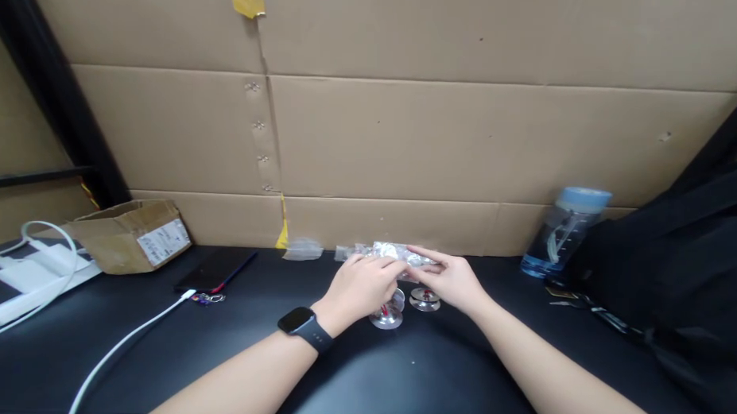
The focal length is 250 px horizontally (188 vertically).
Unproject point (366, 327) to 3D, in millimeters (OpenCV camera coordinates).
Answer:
(-3, 239, 352)

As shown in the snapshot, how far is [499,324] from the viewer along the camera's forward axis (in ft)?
0.97

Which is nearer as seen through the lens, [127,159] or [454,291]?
[454,291]

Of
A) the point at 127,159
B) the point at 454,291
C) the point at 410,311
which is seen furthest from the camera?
the point at 127,159

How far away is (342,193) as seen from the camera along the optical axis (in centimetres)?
53.1

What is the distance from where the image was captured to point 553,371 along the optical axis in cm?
24.1

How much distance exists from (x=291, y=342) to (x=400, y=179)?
407 millimetres

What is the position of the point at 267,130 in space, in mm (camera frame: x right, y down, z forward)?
(-182, -179, 465)

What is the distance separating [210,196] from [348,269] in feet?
1.26

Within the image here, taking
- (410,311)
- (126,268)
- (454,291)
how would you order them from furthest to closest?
(126,268) > (410,311) > (454,291)

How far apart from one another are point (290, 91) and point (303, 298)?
1.509ft

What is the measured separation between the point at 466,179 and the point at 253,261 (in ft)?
1.65

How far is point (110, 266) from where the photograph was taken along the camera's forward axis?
1.443ft

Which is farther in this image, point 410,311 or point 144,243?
point 144,243

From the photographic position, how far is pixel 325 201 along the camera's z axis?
21.40 inches

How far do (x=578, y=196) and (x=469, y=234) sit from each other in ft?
0.71

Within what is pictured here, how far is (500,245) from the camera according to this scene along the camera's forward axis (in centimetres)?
59.8

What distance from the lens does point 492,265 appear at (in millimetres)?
576

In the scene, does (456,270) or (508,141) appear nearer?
(456,270)

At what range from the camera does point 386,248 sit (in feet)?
1.44

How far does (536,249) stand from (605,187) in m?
0.22

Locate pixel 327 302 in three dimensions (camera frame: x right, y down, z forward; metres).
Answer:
(-0.053, 0.162, 0.303)

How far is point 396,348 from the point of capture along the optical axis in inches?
12.50
